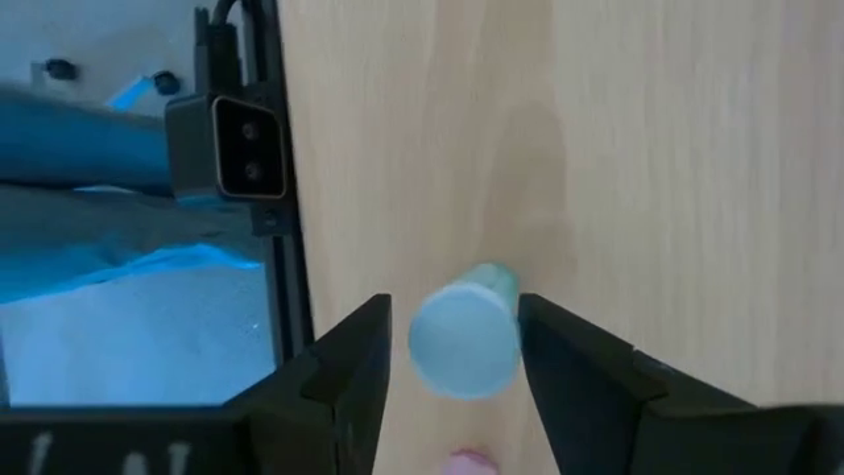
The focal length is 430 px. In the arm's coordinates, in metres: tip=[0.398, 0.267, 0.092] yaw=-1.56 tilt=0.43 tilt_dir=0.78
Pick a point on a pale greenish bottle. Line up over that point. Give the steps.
Pale greenish bottle: at (462, 342)
Spot straight below the gripper: (461, 307)
Offset right in the image ≈ 0.004 m
Offset up in the image ≈ -0.002 m
Image right, in the arm's axes = (cos(yaw), sin(yaw)) = (cos(-1.56), sin(-1.56)) = (0.011, -1.000)
Image up, in the arm's axes = (-sin(yaw), cos(yaw)) = (1.000, 0.011)
Move = offset right × image right + offset up × image up = 0.004 × (0.011, -1.000) + (-0.002) × (1.000, 0.011) = (-0.002, -0.004) m
Target = tip + move = (0.398, 0.267) + (-0.002, -0.004) = (0.396, 0.263) m
Length of the move = √((-0.002)² + (-0.004)²) = 0.004 m
Already lined up (within 0.02 m)? 0.004 < 0.02, so yes
